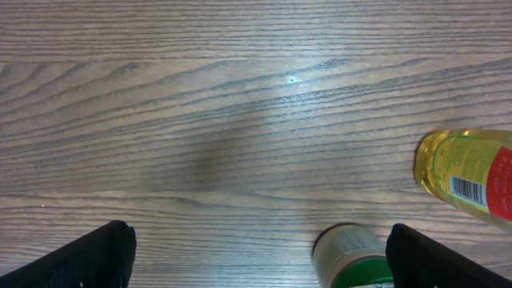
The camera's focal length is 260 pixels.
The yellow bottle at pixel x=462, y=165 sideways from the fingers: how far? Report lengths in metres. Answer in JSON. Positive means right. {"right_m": 0.148}
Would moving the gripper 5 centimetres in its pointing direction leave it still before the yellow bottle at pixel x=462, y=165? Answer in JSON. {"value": true}
